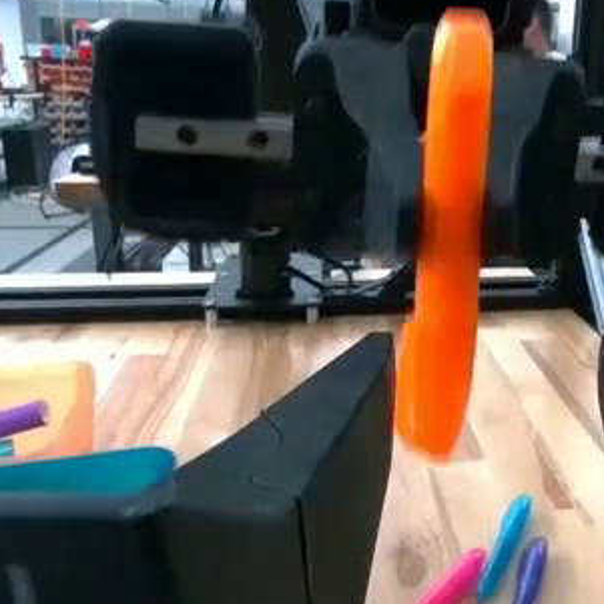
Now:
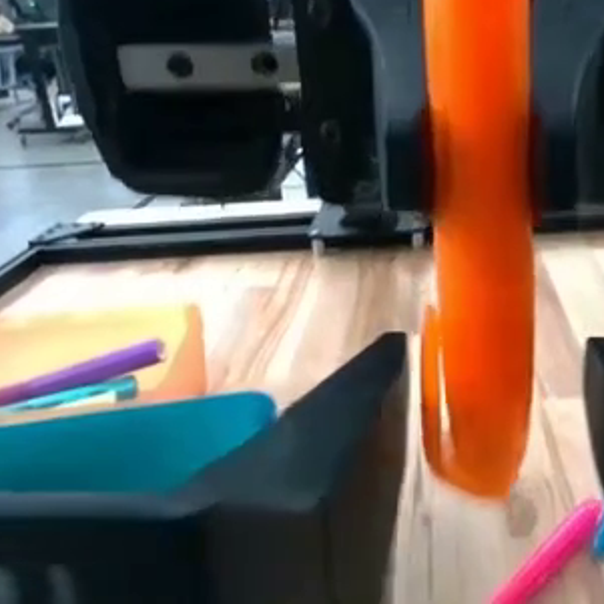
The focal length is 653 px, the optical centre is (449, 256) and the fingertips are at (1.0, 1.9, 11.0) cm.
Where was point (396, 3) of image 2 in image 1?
[379, 109]
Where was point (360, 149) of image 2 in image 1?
[337, 213]
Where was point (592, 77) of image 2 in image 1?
[518, 174]
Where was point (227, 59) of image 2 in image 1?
[227, 134]
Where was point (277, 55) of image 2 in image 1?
[269, 135]
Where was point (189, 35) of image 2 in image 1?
[196, 112]
